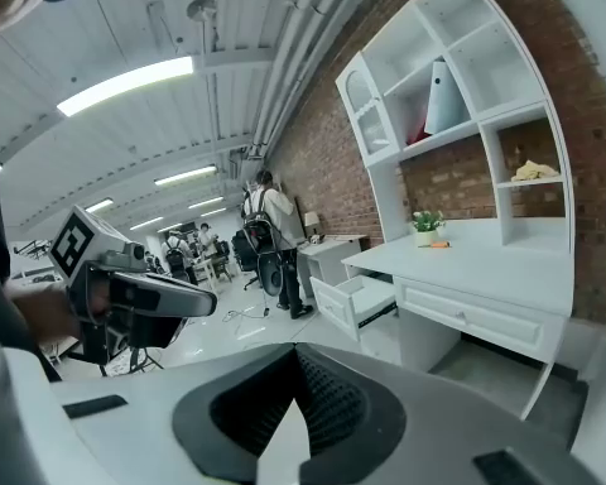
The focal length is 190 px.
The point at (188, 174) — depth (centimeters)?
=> About 321.9 cm from the camera.
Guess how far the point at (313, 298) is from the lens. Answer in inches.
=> I'd estimate 96.9 in.
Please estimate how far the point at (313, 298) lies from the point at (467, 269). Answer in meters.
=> That's roughly 2.068 m.
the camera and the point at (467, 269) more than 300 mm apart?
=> Yes.
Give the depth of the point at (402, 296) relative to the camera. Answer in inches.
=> It's roughly 28.8 in from the lens.
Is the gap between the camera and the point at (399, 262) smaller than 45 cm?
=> No.
